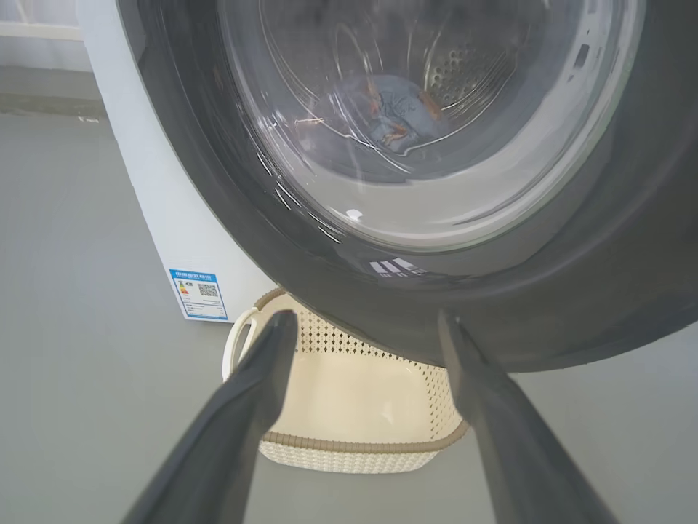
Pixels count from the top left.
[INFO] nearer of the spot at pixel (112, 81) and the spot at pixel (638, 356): spot at pixel (112, 81)
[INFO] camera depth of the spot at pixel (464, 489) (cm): 44.5
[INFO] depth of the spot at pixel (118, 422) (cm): 49.2
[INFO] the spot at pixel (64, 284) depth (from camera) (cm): 65.7
